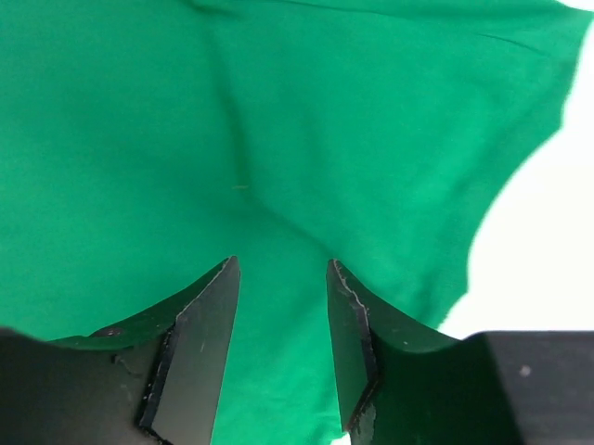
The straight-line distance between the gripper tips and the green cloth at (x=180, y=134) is 103mm.
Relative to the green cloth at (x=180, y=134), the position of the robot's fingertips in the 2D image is lower.
